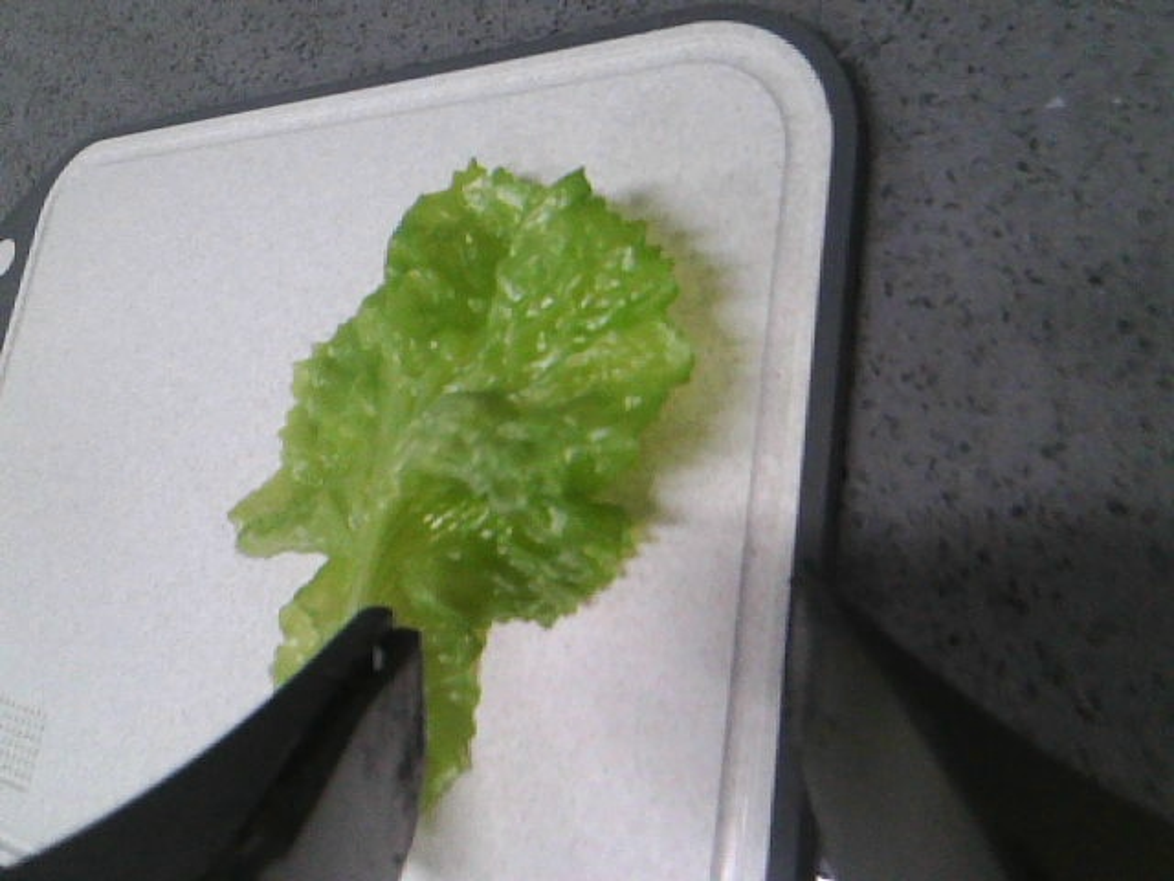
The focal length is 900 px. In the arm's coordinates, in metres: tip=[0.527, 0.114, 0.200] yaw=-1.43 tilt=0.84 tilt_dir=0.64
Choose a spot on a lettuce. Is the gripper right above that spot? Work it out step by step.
Lettuce: at (466, 421)
Where the gripper would land: (776, 692)
Offset right in the image ≈ -0.053 m
Offset up in the image ≈ 0.056 m
Image right, in the arm's axes = (cos(yaw), sin(yaw)) = (cos(-1.43), sin(-1.43)) = (0.140, -0.990)
Image up, in the arm's axes = (-sin(yaw), cos(yaw)) = (0.990, 0.140)
Move = offset right * image right + offset up * image up = -0.053 * (0.140, -0.990) + 0.056 * (0.990, 0.140) = (0.048, 0.060) m
New position = tip + move = (0.527, 0.114) + (0.048, 0.060) = (0.575, 0.174) m
Length of the move = sqrt(0.048^2 + 0.060^2) = 0.077 m
Lined up (within 0.02 m)? 0.077 >= 0.02, so no
